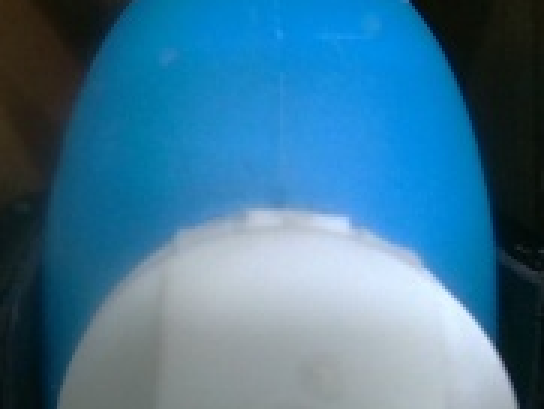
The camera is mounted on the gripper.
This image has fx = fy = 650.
range to the white cap at [281, 284] - 6.0 cm.
range to pixel [1, 55] - 10.4 cm.
range to pixel [374, 338] - 5.9 cm.
range to pixel [440, 359] - 6.1 cm.
range to pixel [10, 34] - 11.2 cm.
range to pixel [341, 145] - 6.9 cm.
